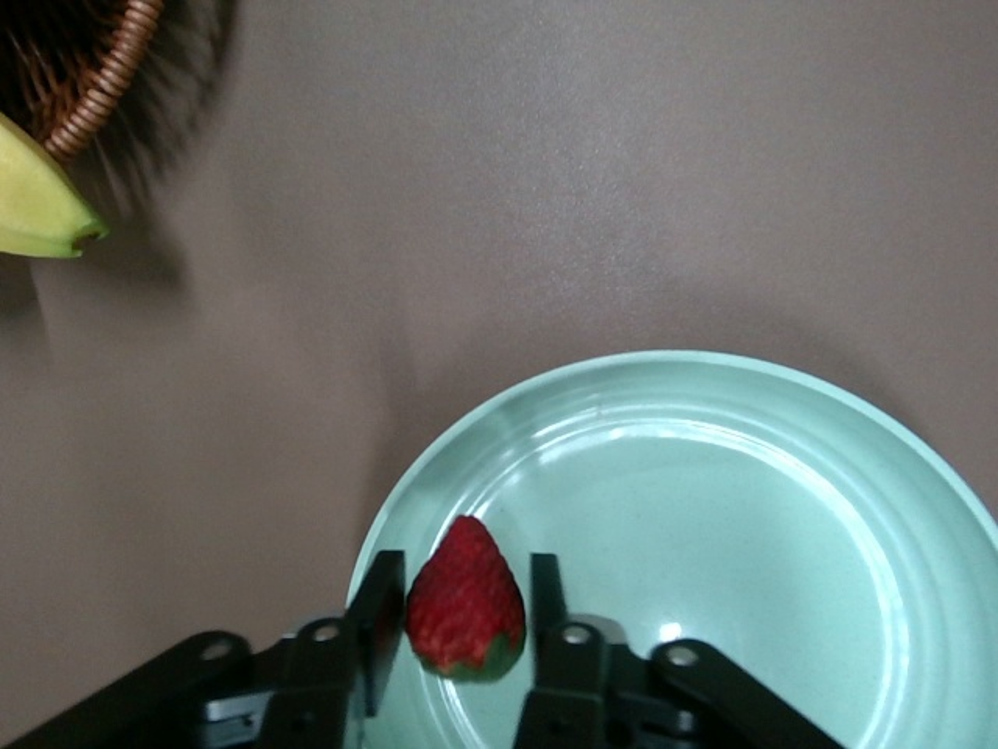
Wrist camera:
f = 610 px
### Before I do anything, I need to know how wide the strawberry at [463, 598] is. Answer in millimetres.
27 mm

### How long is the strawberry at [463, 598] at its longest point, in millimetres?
39 mm

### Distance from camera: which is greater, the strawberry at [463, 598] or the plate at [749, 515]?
The plate

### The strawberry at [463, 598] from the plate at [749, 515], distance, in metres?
0.100 m

